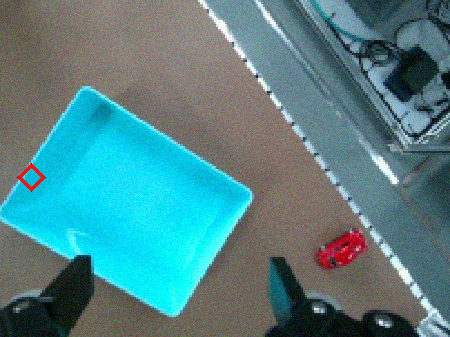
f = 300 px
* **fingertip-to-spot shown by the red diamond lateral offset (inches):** left by 10.1
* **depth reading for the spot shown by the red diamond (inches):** 18.5
